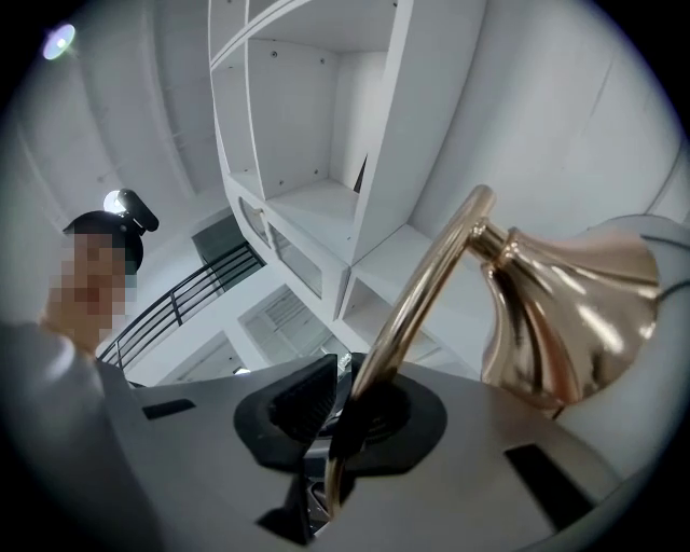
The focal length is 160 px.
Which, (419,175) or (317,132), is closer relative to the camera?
(419,175)

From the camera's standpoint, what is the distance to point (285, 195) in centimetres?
43.0

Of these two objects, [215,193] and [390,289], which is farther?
[215,193]

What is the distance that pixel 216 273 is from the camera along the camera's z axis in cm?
236.1

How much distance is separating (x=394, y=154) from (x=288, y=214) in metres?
0.293

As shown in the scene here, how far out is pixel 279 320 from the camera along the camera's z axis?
271.9 cm

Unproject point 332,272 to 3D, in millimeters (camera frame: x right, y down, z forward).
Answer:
(-27, -1, 340)

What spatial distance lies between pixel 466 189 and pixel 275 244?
56.6cm

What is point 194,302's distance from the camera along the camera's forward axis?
6.625 ft

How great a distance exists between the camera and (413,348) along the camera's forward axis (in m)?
0.352

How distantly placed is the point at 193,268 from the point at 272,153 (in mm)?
3350

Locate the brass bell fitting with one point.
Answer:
(566, 314)

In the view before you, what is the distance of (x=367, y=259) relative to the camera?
0.321 meters

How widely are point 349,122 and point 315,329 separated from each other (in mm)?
4022

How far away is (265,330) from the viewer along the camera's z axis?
8.411 feet

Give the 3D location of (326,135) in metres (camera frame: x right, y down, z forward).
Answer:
(-0.057, -0.410, 0.399)

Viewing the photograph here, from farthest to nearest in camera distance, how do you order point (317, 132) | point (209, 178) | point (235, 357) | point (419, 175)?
point (209, 178), point (235, 357), point (317, 132), point (419, 175)

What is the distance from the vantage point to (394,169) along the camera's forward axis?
19.1cm
